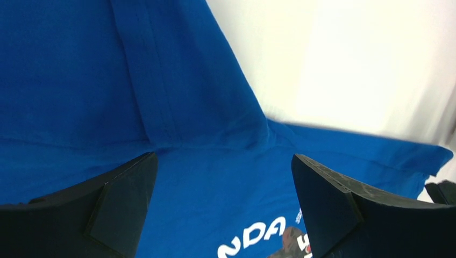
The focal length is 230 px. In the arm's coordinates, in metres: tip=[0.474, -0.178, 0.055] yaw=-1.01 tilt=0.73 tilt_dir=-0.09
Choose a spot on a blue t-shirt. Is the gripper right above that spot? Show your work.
Blue t-shirt: pixel (124, 86)
Going straight down, the gripper lands at: (203, 142)
Error right in the image ≈ -0.050 m
Error up in the image ≈ 0.045 m
Image right, in the arm's axes = (cos(yaw), sin(yaw)) = (cos(-1.01), sin(-1.01)) = (0.532, -0.847)
Image up, in the arm's axes = (-sin(yaw), cos(yaw)) = (0.847, 0.532)
Move = error right · image right + error up · image up = -0.050 · (0.532, -0.847) + 0.045 · (0.847, 0.532) = (0.012, 0.066) m
Target = tip + move = (0.474, -0.178) + (0.012, 0.066) = (0.486, -0.112) m
Length of the move = √(0.012² + 0.066²) = 0.067 m
Lined up (within 0.02 m)? 0.067 ≥ 0.02, so no
